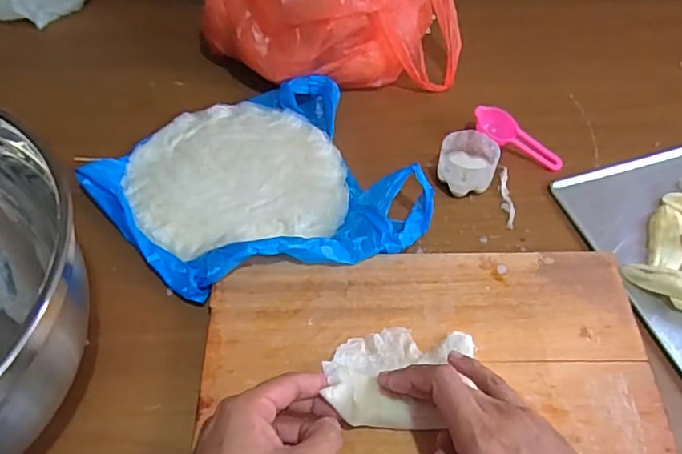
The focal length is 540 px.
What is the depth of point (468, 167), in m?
0.517
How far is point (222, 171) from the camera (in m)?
0.530
